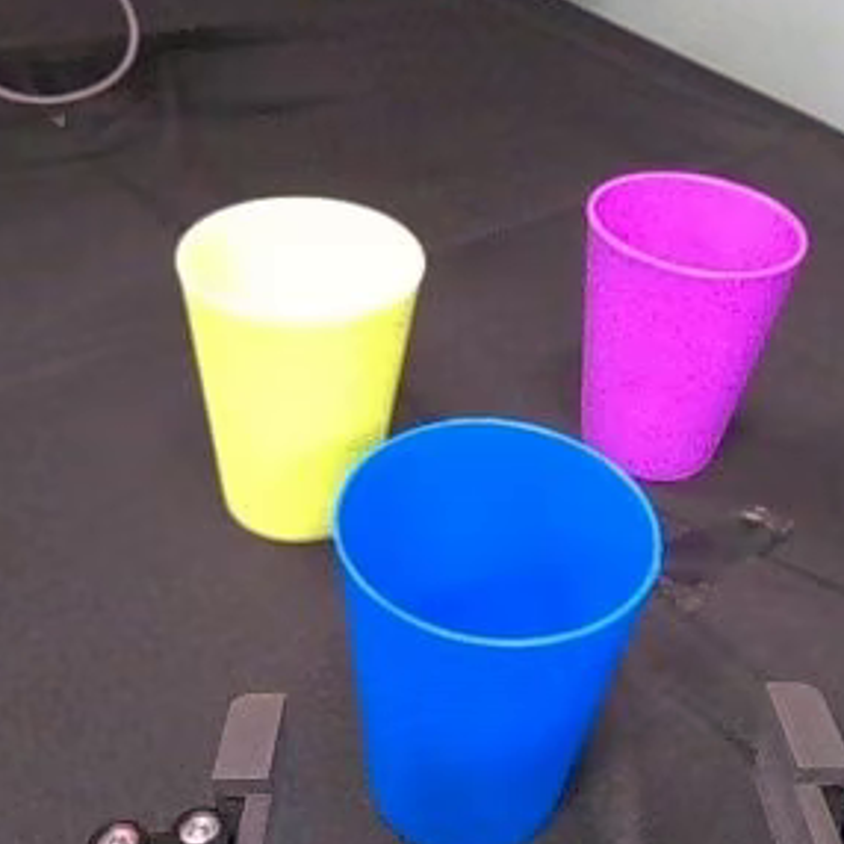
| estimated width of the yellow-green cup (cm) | 5.4 |
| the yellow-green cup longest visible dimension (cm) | 9.5 |
